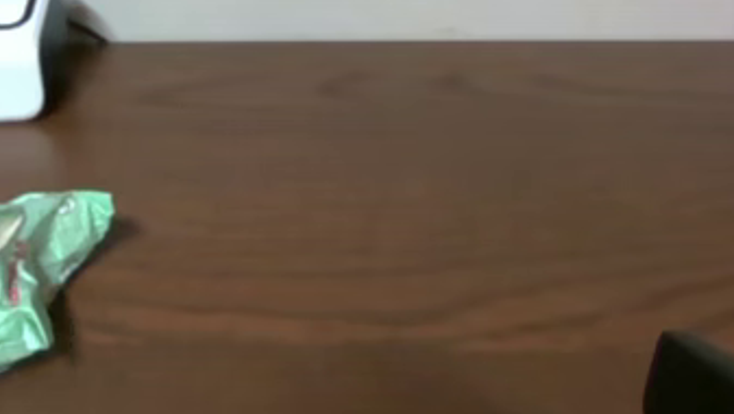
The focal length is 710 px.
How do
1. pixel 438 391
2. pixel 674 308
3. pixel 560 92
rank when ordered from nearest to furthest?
1. pixel 438 391
2. pixel 674 308
3. pixel 560 92

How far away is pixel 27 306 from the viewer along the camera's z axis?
28.5 centimetres

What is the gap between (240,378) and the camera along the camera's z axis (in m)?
0.309

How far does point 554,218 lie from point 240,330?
7.52 inches

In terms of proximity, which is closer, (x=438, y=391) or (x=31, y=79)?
(x=438, y=391)

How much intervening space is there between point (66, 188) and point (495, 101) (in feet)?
1.013

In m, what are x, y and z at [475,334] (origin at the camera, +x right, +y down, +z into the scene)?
(0.048, 0.058, 0.339)

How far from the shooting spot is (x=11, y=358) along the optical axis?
0.285 metres

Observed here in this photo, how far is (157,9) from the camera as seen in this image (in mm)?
587

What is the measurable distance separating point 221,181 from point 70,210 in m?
0.109

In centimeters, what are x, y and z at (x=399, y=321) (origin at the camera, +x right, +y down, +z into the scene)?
(1.4, 5.3, 34.4)

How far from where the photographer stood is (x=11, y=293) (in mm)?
289

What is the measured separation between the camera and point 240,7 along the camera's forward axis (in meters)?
0.593

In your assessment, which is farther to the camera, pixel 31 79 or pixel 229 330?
pixel 31 79

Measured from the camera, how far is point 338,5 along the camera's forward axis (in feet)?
1.970

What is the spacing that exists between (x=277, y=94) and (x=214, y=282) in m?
0.209

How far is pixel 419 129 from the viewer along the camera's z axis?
492 mm

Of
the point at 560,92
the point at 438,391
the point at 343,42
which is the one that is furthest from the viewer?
the point at 343,42

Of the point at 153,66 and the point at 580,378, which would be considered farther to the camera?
the point at 153,66

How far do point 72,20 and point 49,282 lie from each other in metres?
0.345

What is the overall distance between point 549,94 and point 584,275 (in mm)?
204

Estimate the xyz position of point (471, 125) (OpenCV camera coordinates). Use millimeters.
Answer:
(71, -57, 500)

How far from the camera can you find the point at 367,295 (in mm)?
357
